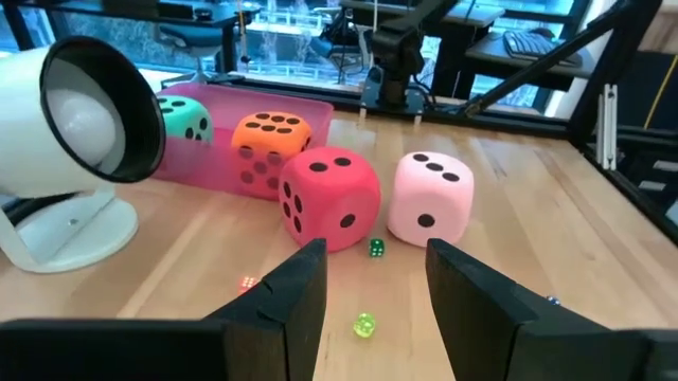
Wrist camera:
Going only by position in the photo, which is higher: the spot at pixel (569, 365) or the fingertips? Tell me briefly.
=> In the photo, the fingertips appear higher than the spot at pixel (569, 365).
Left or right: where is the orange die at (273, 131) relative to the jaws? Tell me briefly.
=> Looks like left.
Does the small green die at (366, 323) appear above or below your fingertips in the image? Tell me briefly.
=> The small green die at (366, 323) appears below the fingertips in the image.
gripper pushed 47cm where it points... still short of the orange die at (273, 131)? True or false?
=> False
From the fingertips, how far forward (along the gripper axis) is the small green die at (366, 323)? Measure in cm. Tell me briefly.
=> Around 13.3cm to go.
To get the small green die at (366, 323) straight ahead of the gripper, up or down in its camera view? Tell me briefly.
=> It has to go down to point at the small green die at (366, 323).
